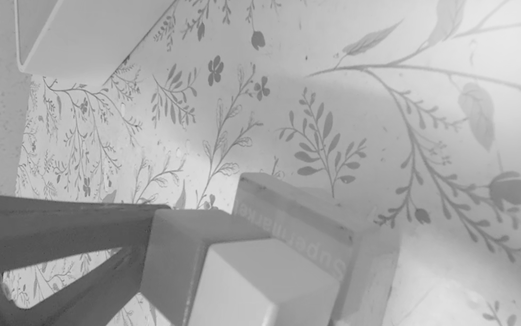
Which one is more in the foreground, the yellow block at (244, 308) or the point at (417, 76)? the yellow block at (244, 308)
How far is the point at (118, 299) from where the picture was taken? roughly 13.4 cm
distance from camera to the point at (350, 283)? roughly 10.5 cm
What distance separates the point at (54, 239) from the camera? roughly 11.5 cm
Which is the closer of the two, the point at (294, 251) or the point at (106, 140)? the point at (294, 251)
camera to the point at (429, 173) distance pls roughly 12.9 cm
